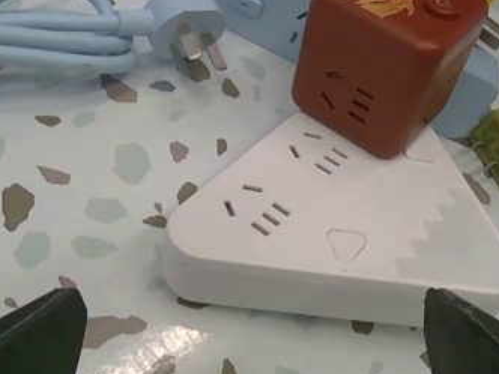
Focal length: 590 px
<question>If you're looking at the red cube plug at pixel (393, 27) in the image and want to look at the white triangular power strip at pixel (313, 226) next, which way do you shift your gaze, left or right?</question>
<answer>Left.</answer>
<question>If you numbered the red cube plug at pixel (393, 27) and the white triangular power strip at pixel (313, 226) from right to left, which would get number 1: the white triangular power strip at pixel (313, 226) or the red cube plug at pixel (393, 27)?</question>
<answer>The red cube plug.</answer>
